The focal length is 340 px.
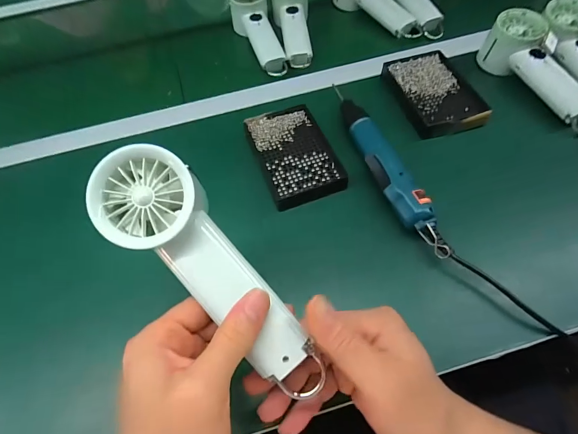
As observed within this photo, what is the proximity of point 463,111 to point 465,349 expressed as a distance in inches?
12.74

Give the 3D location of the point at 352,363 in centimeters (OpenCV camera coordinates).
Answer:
(3.6, 8.5, 19.7)

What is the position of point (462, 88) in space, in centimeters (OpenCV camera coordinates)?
(23.4, -17.3, 46.6)

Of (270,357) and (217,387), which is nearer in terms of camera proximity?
(217,387)

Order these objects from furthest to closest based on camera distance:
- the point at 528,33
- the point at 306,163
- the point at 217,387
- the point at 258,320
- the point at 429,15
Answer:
the point at 429,15, the point at 528,33, the point at 306,163, the point at 258,320, the point at 217,387

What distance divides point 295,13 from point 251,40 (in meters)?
0.088

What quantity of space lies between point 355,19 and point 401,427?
66.5 cm

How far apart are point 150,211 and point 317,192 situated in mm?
232

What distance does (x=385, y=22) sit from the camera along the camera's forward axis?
1.902ft

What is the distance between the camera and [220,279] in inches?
8.65

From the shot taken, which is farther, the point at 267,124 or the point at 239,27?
the point at 239,27

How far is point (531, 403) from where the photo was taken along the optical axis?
480mm

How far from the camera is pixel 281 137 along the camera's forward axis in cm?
43.9

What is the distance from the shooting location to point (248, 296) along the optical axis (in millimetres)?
207

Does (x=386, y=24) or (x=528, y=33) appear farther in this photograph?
(x=386, y=24)

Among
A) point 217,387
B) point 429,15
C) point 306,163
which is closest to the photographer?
point 217,387

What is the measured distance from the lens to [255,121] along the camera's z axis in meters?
0.450

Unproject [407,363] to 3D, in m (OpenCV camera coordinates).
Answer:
(0.071, 0.089, 0.207)

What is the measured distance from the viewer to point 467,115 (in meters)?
0.446

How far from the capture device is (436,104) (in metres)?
0.459

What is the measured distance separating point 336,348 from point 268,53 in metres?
0.477

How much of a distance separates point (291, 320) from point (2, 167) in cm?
52.0

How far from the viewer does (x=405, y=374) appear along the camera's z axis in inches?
8.13
